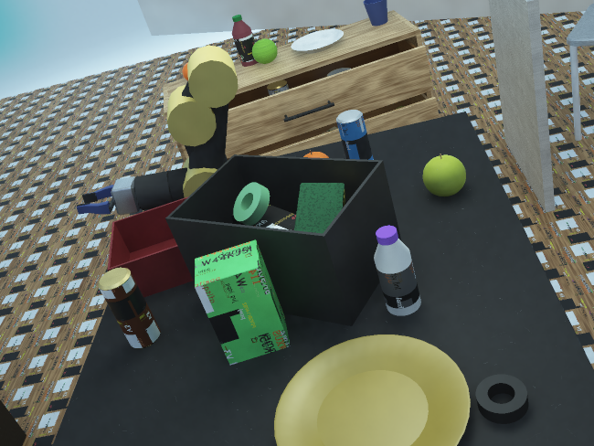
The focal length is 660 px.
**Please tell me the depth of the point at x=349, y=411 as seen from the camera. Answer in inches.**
~34.0in

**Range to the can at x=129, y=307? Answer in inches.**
~41.1in

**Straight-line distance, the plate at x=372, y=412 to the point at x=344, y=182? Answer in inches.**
~15.7in

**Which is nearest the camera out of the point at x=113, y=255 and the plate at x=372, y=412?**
the plate at x=372, y=412

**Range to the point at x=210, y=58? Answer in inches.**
~49.2in

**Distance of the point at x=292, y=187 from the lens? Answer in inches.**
~46.1in

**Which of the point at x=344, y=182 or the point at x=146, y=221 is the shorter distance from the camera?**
the point at x=344, y=182

